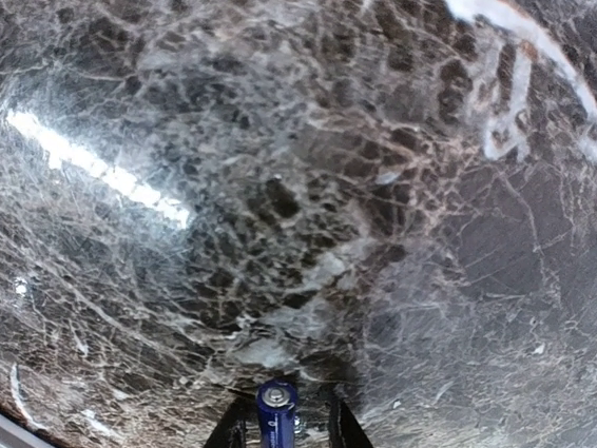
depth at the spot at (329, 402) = 9 cm
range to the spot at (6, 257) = 7 cm
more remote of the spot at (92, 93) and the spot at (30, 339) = the spot at (30, 339)
